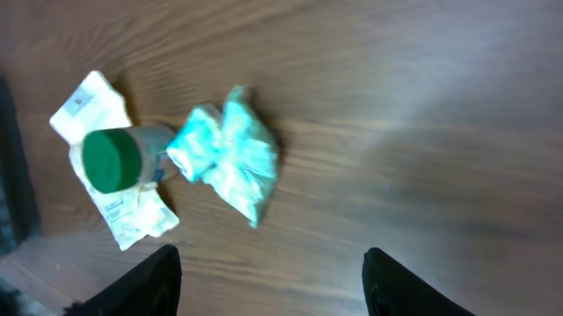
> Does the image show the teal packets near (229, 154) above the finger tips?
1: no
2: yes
2
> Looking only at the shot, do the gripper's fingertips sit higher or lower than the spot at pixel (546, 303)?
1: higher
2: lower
1
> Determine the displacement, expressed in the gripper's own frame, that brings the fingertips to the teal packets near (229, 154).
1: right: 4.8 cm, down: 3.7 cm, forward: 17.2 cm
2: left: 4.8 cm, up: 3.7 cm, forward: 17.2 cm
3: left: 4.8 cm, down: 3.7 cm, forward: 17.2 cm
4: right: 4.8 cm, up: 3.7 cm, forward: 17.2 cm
3
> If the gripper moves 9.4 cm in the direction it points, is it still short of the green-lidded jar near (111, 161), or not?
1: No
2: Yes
2
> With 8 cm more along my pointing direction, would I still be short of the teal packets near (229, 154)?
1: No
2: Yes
2
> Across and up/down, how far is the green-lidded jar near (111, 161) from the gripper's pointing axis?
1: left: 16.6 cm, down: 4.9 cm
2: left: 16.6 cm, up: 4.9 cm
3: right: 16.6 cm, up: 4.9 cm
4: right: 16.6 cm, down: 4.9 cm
1
